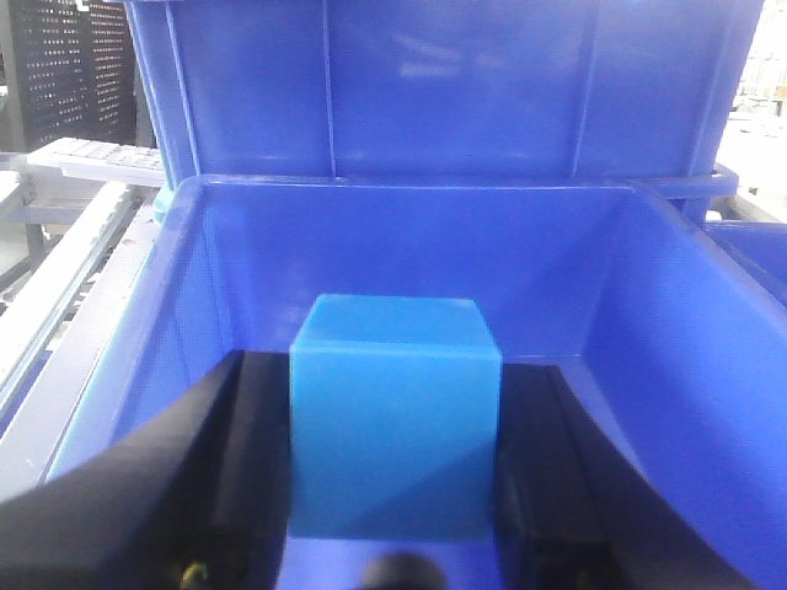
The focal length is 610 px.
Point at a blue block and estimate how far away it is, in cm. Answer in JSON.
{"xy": [397, 374], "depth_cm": 10.1}
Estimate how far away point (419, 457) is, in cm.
10.5
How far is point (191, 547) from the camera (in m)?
0.076
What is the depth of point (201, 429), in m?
0.087
